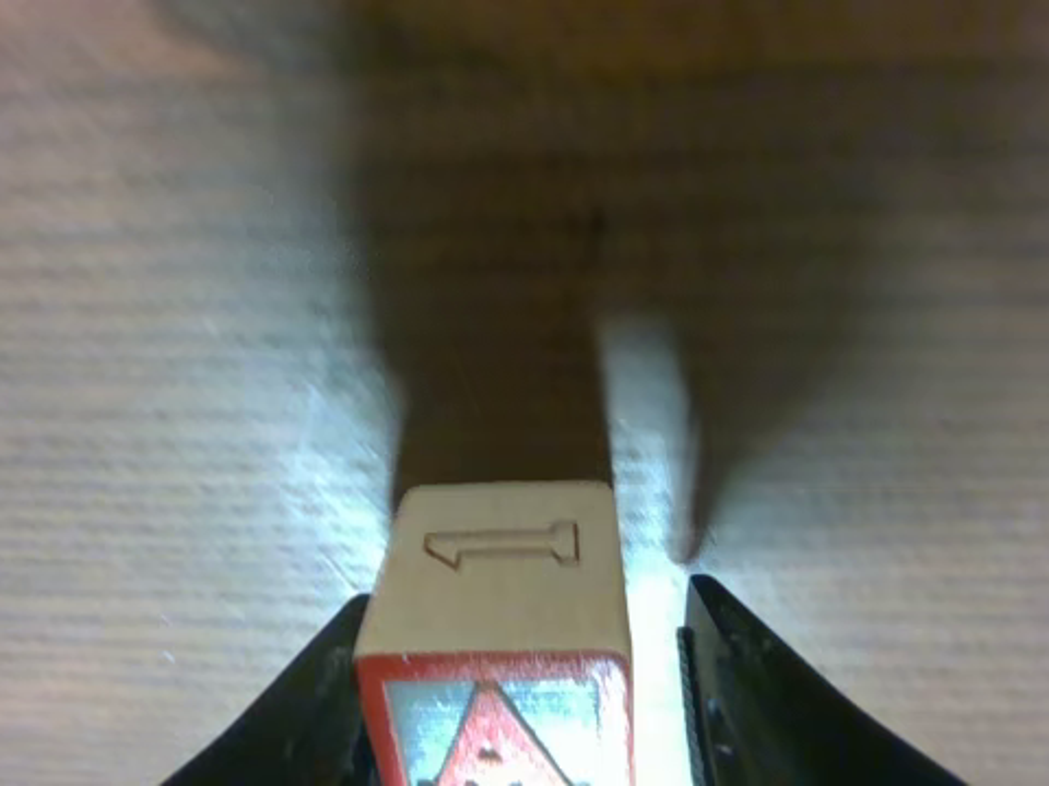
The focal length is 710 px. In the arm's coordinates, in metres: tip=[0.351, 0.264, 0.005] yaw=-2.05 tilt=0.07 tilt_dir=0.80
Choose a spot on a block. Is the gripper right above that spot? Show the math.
Block: at (492, 647)
Going straight down, the gripper lands at: (515, 649)
Error right in the picture ~ -0.002 m
Error up in the picture ~ 0.012 m
Picture right, in the arm's axes = (cos(yaw), sin(yaw)) = (cos(-2.05), sin(-2.05)) = (-0.461, -0.887)
Picture up, in the arm's axes = (-sin(yaw), cos(yaw)) = (0.887, -0.461)
Move = error right * picture right + error up * picture up = -0.002 * (-0.461, -0.887) + 0.012 * (0.887, -0.461) = (0.012, -0.004) m
New position = tip + move = (0.351, 0.264) + (0.012, -0.004) = (0.363, 0.260) m
Length of the move = sqrt(0.012**2 + (-0.004)**2) = 0.013 m
Lined up (within 0.02 m)? 0.013 < 0.02, so yes
